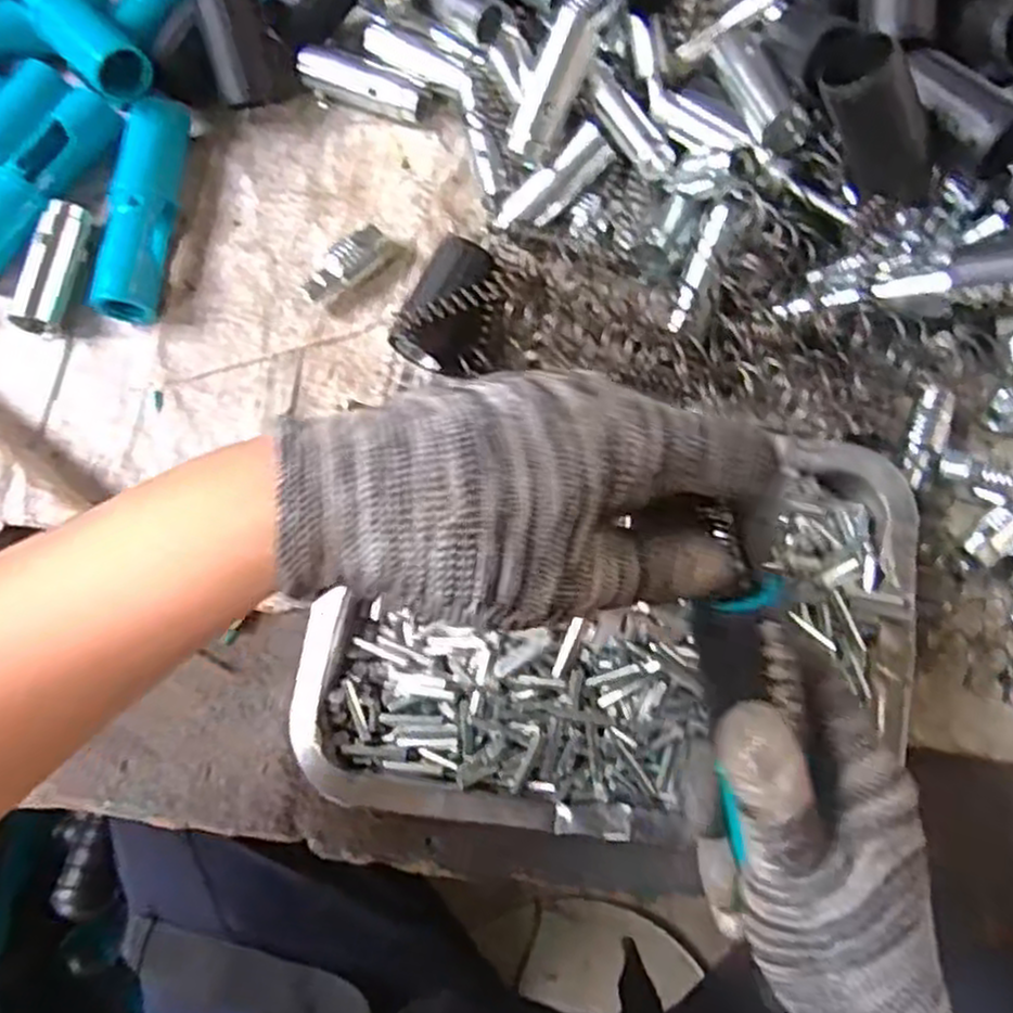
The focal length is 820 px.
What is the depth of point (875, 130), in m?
0.346
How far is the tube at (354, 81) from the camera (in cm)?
46.1
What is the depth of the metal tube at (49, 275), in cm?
43.5
